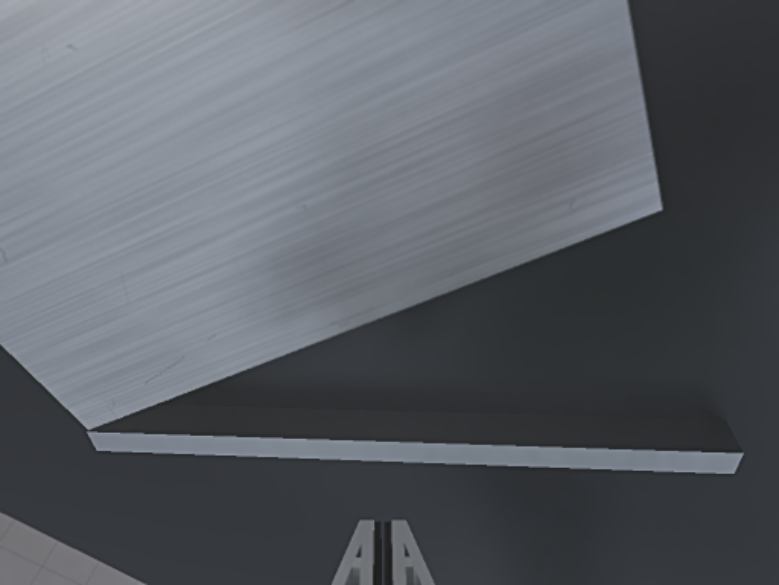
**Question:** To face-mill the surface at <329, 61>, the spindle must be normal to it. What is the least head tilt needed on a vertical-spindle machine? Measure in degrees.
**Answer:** 9

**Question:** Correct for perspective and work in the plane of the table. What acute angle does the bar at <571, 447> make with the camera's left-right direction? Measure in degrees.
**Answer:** 3

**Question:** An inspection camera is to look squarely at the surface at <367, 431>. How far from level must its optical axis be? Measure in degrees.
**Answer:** 0

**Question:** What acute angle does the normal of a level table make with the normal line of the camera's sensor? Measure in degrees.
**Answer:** 35

